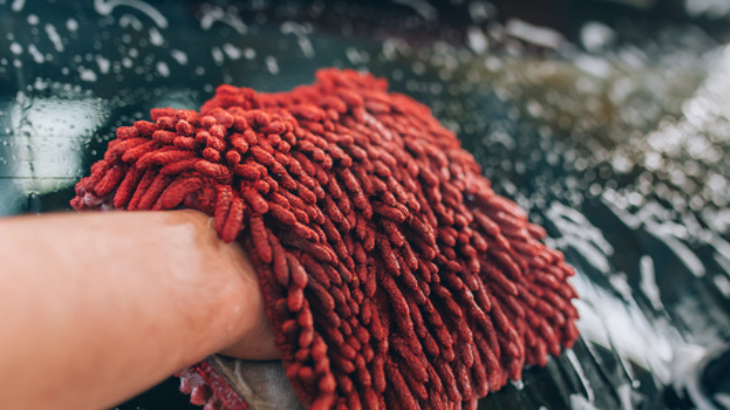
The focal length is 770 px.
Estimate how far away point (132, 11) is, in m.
0.50
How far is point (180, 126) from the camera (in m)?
0.35
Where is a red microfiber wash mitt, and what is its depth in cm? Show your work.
Position in the image: (347, 268)
Edge pixels: (154, 111), (483, 395)
Apparent size = √((483 - 154)² + (395 - 111)²) = 435 px
Physical size ≈ 20.0 cm
Distance from the camera = focal length · physical size / apparent size = 770 · 20.0 / 435 = 35.4 cm
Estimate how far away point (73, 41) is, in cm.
46.5
